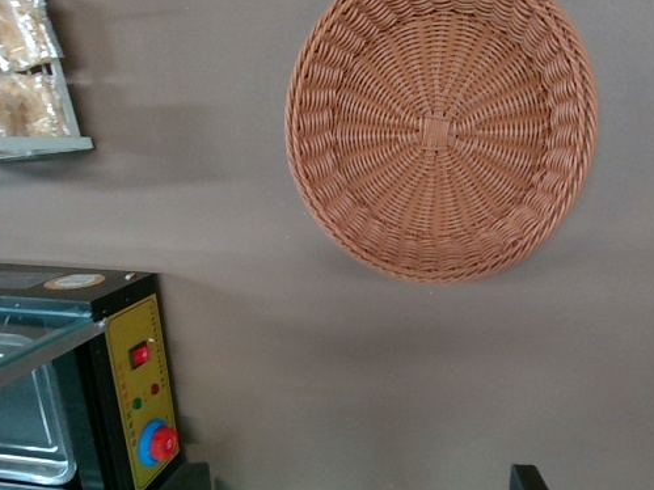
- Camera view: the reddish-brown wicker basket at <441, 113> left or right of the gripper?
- right
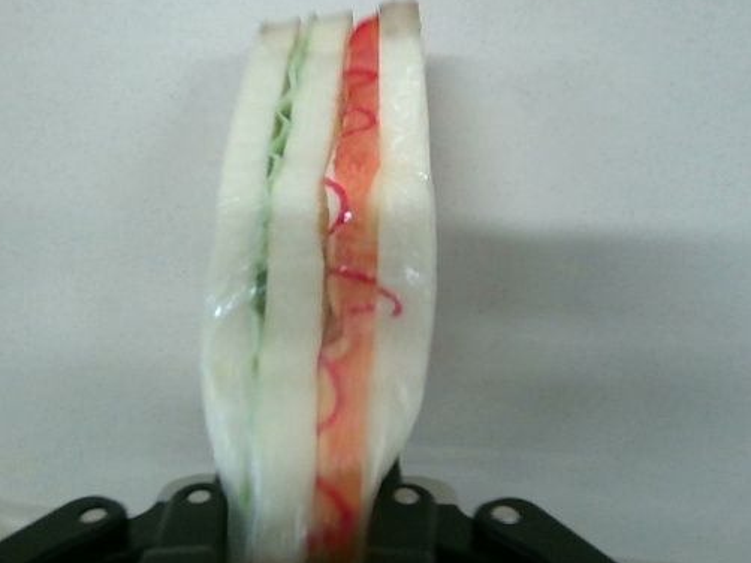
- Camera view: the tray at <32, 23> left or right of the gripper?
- left
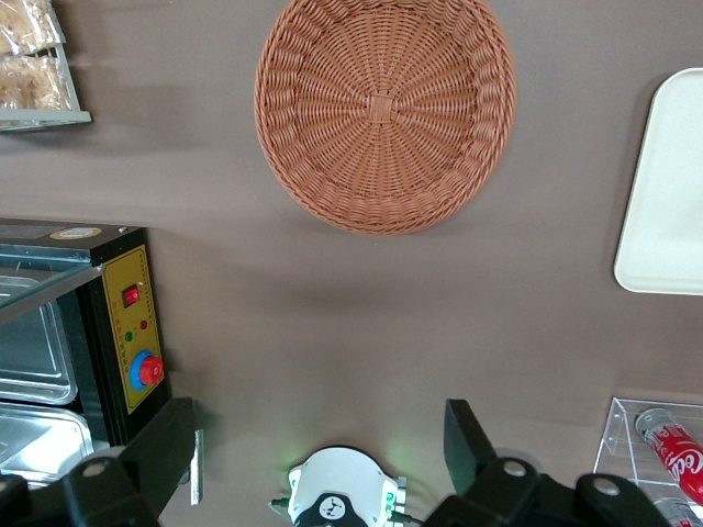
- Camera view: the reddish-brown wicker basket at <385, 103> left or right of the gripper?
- right
